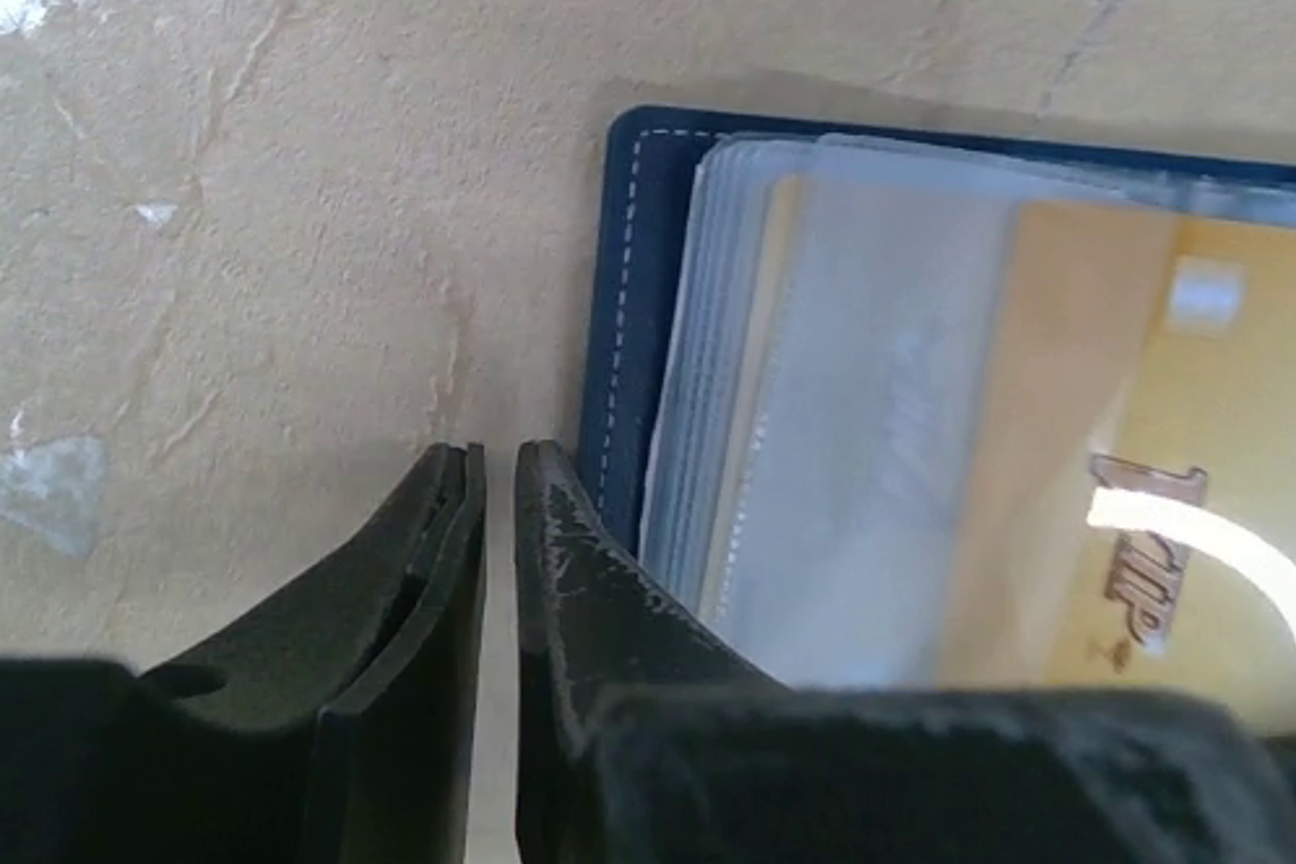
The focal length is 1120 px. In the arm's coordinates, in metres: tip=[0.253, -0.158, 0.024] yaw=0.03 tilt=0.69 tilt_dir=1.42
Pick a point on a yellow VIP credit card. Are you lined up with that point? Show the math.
Yellow VIP credit card: at (1203, 339)
Where the gripper would land if lowered vertically: (489, 437)
Error right in the picture ≈ 0.096 m
Error up in the picture ≈ 0.017 m
Picture right, in the arm's axes = (cos(yaw), sin(yaw)) = (cos(0.03), sin(0.03)) = (1.000, 0.030)
Picture up, in the arm's axes = (-sin(yaw), cos(yaw)) = (-0.030, 1.000)
Move = error right × picture right + error up × picture up = 0.096 × (1.000, 0.030) + 0.017 × (-0.030, 1.000) = (0.095, 0.020) m
Goal = tip + move = (0.253, -0.158) + (0.095, 0.020) = (0.348, -0.138) m
Length of the move = √(0.095² + 0.020²) = 0.097 m
Lined up (within 0.02 m)? 0.097 ≥ 0.02, so no
